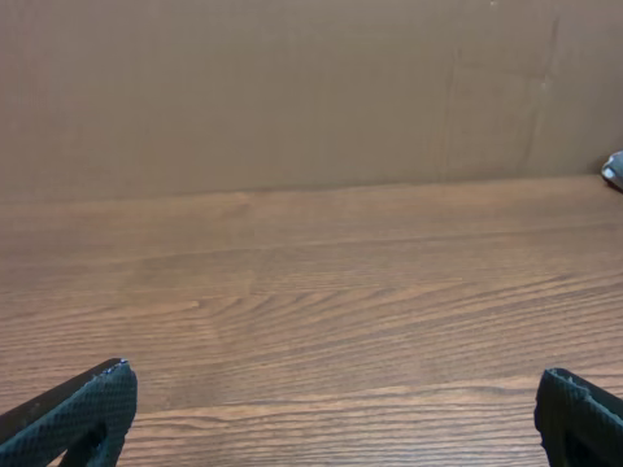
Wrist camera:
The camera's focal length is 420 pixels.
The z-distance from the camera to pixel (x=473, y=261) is 44.0 centimeters.
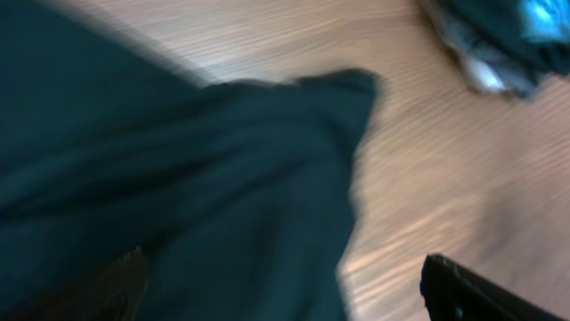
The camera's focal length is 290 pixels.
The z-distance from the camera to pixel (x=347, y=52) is 28.8 centimeters.
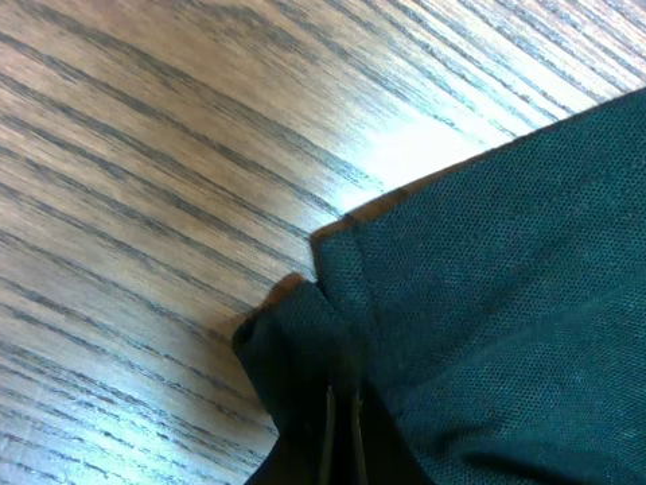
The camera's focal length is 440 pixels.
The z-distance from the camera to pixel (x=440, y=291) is 9.6 centimeters.
